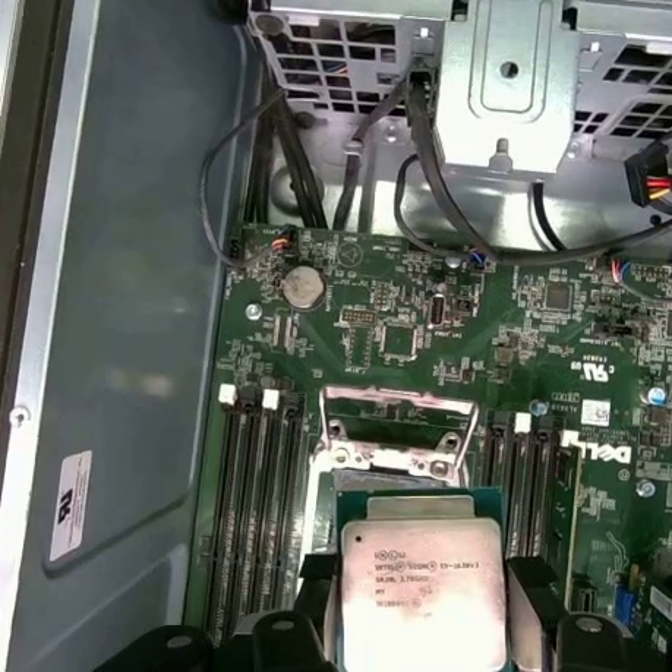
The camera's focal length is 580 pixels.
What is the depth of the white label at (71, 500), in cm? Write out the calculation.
True size ≈ 3.1 cm
Edges: (64, 557), (78, 454)
Size in the image = √((78 − 64)² + (557 − 454)²) = 104 px
Depth = focal length × true size ÷ size in the image = 580 × 3.1 ÷ 104 = 17.3 cm
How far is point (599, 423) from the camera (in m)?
0.27
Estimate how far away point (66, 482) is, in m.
0.17
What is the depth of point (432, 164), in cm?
21.3
